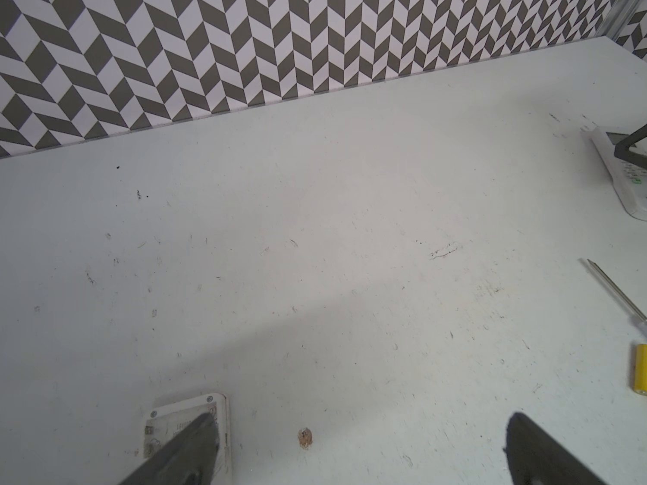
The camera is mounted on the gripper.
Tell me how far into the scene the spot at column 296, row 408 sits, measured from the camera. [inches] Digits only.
8.7
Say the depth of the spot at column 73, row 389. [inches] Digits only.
9.2
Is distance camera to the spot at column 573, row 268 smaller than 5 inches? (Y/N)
N
